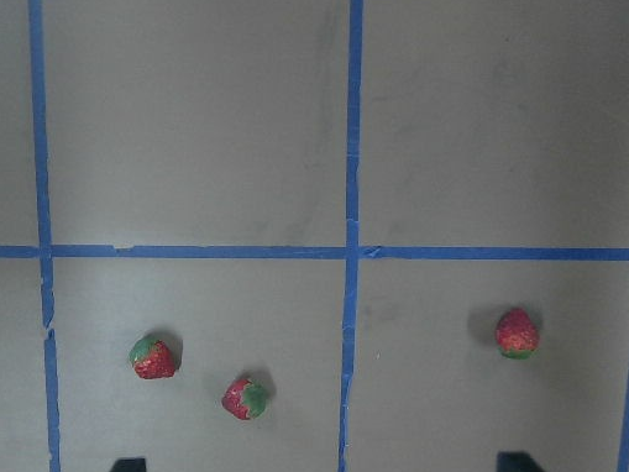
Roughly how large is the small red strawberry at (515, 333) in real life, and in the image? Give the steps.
Physical span ≈ 3.6 cm
Edge pixels: (505, 314), (527, 357)
Apparent span = √((527 - 505)² + (357 - 314)²) = 48 px
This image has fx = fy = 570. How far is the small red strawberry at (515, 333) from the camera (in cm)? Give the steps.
Distance = focal length × physical span / apparent span = 570 × 3.6 / 48 = 42.8 cm
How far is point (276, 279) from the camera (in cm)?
46.1
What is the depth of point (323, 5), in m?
0.43
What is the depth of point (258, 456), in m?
0.48
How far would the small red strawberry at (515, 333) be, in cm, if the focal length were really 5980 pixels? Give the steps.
Distance = focal length × physical span / apparent span = 5980 × 3.6 / 48 = 448.5 cm
